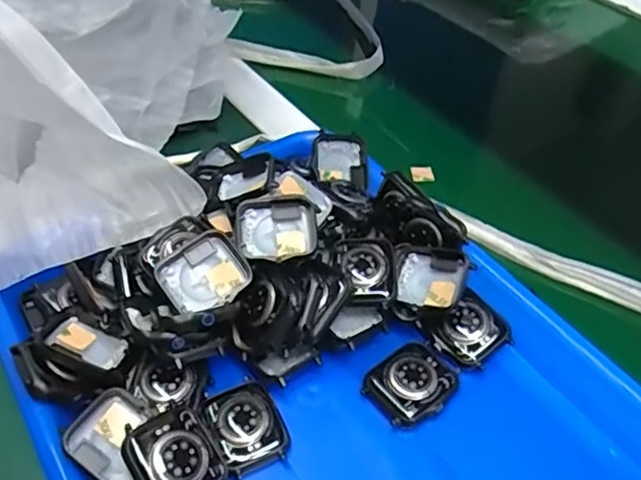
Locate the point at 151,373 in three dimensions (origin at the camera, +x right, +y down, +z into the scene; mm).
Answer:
(-85, 67, 307)

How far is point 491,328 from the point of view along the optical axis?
13.08 inches

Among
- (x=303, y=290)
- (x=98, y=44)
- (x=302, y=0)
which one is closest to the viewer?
(x=303, y=290)

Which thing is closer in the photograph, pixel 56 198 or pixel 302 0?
pixel 56 198

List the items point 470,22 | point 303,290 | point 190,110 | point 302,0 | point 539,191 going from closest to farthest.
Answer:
point 303,290, point 190,110, point 302,0, point 470,22, point 539,191

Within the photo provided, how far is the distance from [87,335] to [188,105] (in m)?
0.191

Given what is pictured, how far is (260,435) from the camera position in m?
0.295

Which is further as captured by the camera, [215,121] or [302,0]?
[302,0]

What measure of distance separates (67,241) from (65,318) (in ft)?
0.133

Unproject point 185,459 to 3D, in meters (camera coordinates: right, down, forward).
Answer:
(-0.060, 0.097, 0.272)

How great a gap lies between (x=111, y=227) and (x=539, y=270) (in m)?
0.261

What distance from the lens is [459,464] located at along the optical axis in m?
0.299

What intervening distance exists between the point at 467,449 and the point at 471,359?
0.047m

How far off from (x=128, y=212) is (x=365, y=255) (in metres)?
0.134

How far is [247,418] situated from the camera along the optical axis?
0.300 m

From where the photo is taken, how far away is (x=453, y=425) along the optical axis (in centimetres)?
31.0

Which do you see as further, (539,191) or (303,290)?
(539,191)

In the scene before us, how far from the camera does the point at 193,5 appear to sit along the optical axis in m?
0.393

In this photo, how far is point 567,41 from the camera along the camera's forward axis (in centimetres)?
81.5

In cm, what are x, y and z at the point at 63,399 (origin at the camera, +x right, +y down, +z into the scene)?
(-12.3, 7.6, 29.3)

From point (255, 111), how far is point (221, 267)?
210 mm

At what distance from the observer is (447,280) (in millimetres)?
336

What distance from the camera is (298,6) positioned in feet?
2.152
